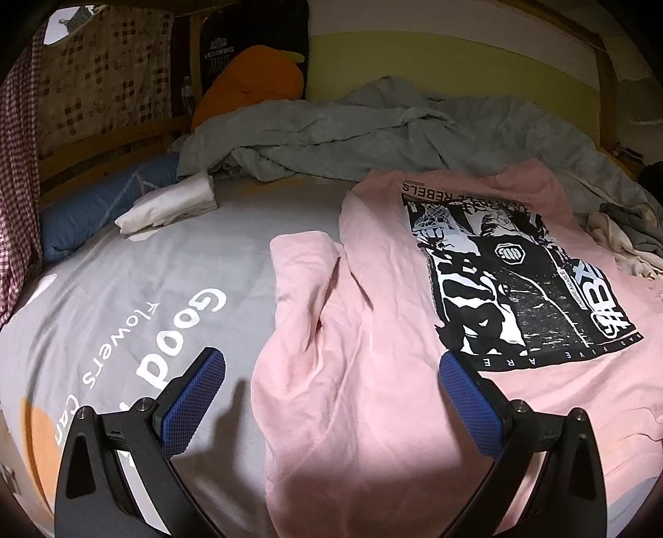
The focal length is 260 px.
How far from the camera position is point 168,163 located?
532 millimetres

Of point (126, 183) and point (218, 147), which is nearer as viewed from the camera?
point (126, 183)

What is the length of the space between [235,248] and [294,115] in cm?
52.7

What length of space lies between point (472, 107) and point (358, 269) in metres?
0.86

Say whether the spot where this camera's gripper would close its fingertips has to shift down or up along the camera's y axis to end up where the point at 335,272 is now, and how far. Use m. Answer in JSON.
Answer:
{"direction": "up", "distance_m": 0.038}

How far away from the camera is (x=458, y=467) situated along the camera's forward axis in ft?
0.26

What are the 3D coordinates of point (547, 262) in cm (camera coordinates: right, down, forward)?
(25.1, -1.8, 21.7)

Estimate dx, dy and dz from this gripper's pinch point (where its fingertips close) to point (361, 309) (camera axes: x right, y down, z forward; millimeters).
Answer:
(20, -14, 31)

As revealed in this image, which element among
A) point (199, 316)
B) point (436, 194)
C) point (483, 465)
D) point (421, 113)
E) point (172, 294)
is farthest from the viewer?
point (421, 113)

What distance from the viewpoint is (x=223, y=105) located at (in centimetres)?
71.3

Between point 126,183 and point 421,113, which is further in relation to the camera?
point 421,113

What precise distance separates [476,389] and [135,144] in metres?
1.11

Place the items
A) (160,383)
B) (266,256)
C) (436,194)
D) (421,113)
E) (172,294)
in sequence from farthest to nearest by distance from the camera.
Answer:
(421,113), (436,194), (266,256), (172,294), (160,383)

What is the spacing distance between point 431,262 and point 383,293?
3.36 inches

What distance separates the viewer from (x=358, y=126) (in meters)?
0.54

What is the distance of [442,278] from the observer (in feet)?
0.67

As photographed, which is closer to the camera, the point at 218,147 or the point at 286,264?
the point at 286,264

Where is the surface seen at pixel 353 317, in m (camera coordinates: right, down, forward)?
(0.014, 0.024, 0.156)

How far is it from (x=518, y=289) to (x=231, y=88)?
1.03m

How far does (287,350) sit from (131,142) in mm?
1030

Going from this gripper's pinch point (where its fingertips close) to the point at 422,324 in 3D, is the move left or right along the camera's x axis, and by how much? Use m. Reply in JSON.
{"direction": "right", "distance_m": 0.058}

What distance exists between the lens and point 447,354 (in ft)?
0.34

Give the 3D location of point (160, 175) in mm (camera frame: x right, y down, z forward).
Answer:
(-437, -262, 507)

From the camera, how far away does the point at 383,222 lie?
0.28 meters

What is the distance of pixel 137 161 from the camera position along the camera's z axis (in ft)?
2.21

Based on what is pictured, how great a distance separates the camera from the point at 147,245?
28.3 cm

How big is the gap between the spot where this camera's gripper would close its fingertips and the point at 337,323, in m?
0.02
